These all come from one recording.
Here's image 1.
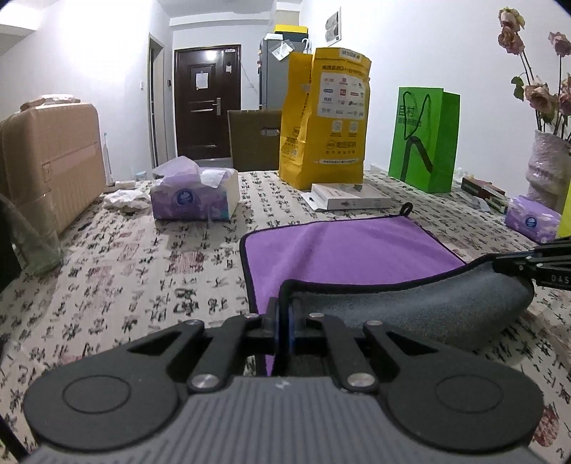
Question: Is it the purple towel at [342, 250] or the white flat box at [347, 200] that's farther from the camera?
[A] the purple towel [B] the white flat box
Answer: [B] the white flat box

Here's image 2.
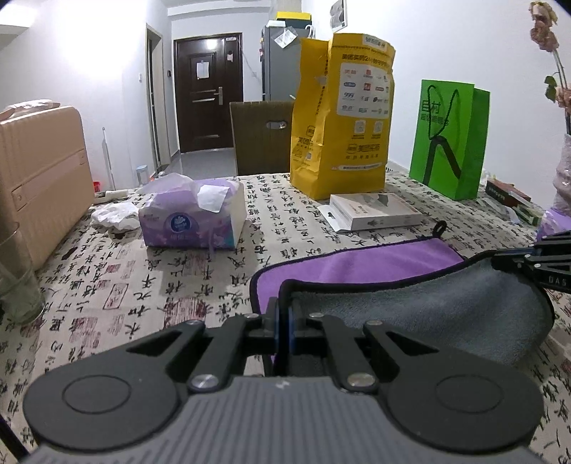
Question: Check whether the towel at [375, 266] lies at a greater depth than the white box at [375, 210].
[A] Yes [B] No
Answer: [B] No

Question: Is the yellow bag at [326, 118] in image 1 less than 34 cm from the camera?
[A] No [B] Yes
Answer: [A] No

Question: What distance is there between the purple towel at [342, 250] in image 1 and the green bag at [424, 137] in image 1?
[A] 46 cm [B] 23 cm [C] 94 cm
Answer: [A] 46 cm

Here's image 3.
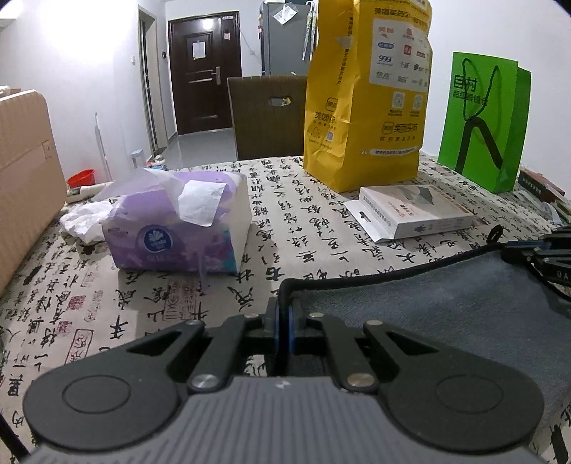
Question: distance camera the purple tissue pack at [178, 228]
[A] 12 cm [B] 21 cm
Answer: [B] 21 cm

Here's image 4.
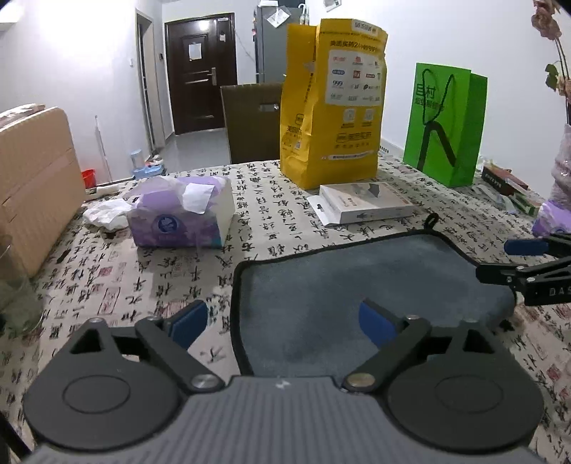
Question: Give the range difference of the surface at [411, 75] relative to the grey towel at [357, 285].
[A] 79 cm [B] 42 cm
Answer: [A] 79 cm

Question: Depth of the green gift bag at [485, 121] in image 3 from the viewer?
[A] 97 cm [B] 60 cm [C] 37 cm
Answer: [C] 37 cm

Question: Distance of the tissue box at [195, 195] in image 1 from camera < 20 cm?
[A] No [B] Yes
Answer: [A] No

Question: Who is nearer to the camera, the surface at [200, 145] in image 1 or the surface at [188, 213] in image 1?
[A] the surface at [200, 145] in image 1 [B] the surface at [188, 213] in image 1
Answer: [B] the surface at [188, 213] in image 1

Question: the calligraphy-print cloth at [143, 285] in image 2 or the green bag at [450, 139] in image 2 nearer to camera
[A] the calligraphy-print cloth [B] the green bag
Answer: [A] the calligraphy-print cloth

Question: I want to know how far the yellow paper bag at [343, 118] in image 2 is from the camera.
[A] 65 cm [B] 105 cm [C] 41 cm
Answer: [C] 41 cm

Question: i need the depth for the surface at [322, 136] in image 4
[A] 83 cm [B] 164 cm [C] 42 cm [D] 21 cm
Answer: [C] 42 cm

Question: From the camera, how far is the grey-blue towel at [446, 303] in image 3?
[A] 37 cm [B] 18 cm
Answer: [B] 18 cm

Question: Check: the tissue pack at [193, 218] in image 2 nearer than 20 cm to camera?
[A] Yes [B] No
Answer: [B] No

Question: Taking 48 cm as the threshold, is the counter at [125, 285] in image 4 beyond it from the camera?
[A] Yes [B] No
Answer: [B] No

